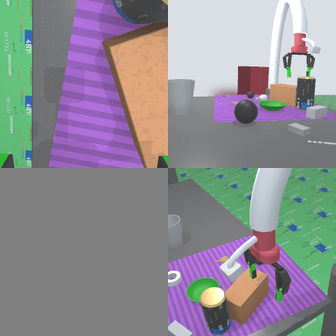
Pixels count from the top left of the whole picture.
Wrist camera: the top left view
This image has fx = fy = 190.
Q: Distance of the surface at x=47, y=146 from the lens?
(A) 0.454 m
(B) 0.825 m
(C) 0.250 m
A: (C) 0.250 m
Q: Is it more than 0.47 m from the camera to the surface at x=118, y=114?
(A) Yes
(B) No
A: (B) No
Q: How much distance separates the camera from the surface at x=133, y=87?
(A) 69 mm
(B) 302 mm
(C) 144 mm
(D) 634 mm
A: (C) 144 mm
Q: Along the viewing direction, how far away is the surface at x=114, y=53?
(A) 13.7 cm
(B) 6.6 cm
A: (A) 13.7 cm
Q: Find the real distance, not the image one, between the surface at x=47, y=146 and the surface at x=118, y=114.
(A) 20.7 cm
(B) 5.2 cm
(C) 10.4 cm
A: (C) 10.4 cm
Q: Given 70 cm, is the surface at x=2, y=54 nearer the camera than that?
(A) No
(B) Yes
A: (A) No
